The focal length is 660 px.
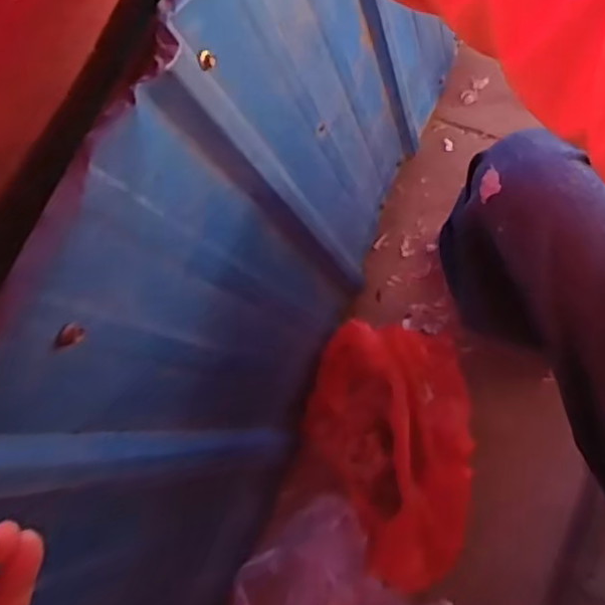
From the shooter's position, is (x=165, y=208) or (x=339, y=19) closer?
(x=165, y=208)

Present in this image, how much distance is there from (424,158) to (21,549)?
786 millimetres

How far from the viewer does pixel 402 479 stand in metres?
0.844

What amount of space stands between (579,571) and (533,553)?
0.058 meters

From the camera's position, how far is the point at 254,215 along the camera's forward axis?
575 millimetres

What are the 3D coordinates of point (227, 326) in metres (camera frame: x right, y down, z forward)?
(-0.055, 0.014, 0.614)

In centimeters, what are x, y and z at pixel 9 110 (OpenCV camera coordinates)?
(-13.0, -9.2, 33.4)

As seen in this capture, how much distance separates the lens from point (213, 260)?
0.540 m

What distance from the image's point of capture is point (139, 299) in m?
0.456

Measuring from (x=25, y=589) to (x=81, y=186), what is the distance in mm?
175

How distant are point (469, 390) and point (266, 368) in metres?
0.290

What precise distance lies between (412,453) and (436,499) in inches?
2.33

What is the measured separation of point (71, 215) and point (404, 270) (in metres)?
0.647

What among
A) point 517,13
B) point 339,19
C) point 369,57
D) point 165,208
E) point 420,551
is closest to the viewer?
point 517,13

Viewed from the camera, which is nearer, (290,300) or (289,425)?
(290,300)

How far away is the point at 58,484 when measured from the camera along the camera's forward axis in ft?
1.483

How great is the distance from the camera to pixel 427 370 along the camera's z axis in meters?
0.895

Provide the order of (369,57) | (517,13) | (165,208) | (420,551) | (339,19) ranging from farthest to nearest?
(420,551) > (369,57) > (339,19) > (165,208) > (517,13)

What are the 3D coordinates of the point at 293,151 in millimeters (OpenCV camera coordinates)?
(-5, -137, 597)

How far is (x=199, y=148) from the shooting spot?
1.473ft

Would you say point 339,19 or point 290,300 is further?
point 290,300

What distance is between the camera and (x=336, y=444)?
0.933 meters

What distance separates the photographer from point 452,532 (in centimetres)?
83.9
